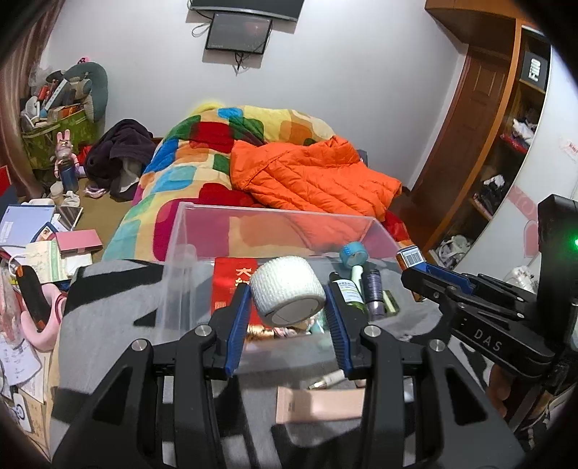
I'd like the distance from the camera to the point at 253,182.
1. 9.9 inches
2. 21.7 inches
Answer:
2
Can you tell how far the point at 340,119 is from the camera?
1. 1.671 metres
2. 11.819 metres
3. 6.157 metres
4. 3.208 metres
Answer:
1
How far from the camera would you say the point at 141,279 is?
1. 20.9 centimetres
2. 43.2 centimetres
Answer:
1
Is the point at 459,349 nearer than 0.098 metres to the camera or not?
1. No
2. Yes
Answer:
1
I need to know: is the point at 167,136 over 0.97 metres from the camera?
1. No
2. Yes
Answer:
1
